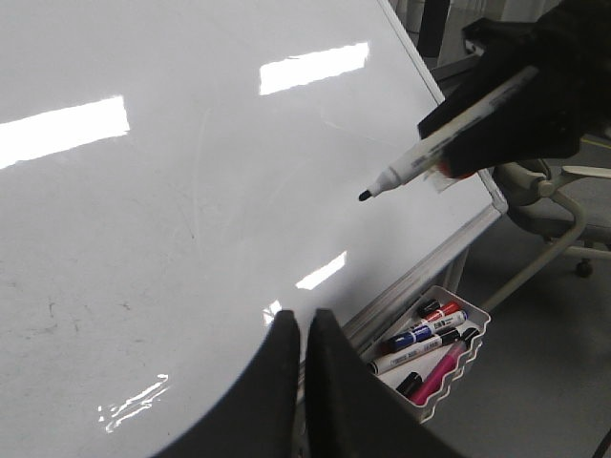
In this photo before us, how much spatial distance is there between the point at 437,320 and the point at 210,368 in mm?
413

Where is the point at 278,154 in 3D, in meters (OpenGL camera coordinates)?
(-0.022, 0.044, -0.369)

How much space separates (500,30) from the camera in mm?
288

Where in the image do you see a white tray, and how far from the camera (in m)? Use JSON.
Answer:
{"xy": [434, 377], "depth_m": 0.542}

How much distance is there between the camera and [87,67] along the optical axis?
29.4 centimetres

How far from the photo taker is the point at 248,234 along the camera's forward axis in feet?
1.066

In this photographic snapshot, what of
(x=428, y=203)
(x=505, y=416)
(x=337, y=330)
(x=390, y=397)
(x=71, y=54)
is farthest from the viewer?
(x=505, y=416)

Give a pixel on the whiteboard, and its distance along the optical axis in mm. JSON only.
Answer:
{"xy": [144, 191], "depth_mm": 289}

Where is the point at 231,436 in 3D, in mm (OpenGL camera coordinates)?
(-10, -31, -64)

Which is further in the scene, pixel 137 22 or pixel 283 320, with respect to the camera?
pixel 137 22

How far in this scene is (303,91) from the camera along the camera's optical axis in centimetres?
41.8

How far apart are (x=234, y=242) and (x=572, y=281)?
81.56 inches

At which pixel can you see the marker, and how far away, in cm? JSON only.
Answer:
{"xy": [439, 143], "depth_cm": 25.9}

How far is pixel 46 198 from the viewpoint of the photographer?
25.3 cm

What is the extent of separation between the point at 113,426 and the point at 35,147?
0.501ft

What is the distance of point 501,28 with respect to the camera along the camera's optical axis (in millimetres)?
291

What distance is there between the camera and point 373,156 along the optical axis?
0.456 metres

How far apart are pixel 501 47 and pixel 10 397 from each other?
0.308 meters

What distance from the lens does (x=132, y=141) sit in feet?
0.969

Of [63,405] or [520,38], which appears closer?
[63,405]
